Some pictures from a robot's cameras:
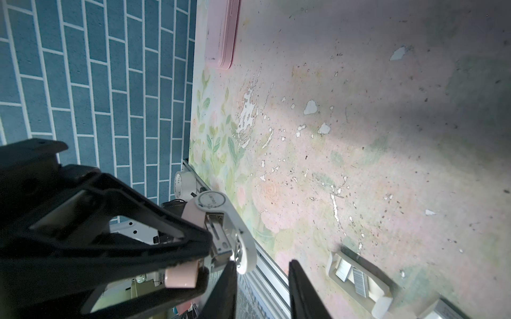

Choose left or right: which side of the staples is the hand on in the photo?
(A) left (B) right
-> A
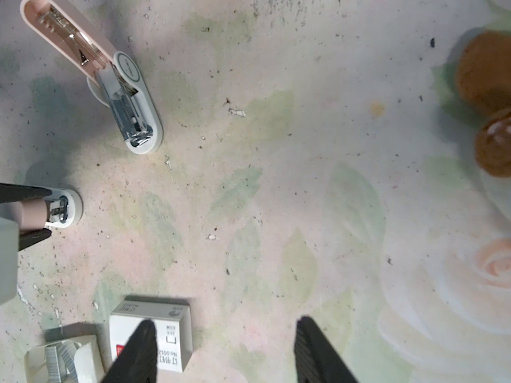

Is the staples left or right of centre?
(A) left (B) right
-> A
